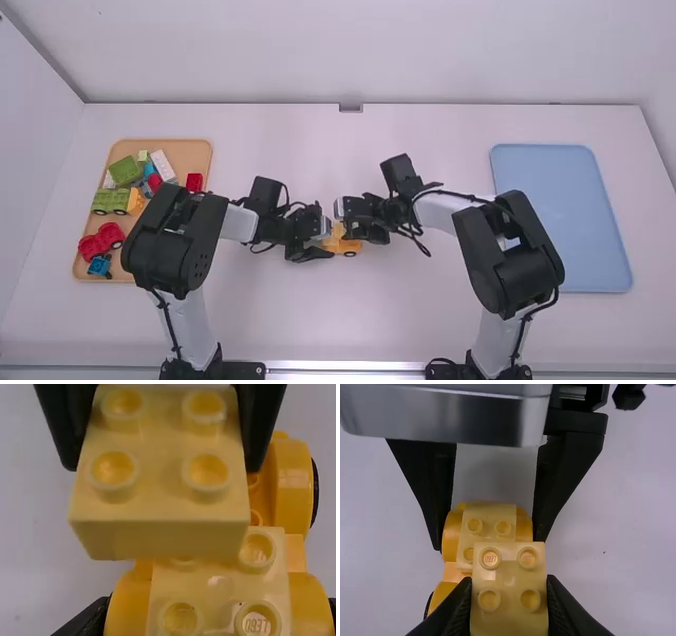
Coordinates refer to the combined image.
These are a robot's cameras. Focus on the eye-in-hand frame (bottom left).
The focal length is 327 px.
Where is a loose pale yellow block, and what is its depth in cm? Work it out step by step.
Location: (162, 512)
Edges: (76, 470), (245, 470)
Size in the image = 245 - 76 = 169 px
True size ≈ 3.2 cm
Distance from the camera = focal length * true size / size in the image = 327 * 3.2 / 169 = 6.2 cm
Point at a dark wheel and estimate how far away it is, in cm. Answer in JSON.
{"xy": [315, 495], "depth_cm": 10.3}
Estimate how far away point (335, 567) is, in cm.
11.5
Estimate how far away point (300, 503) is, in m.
0.10
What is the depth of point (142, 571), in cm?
8.7
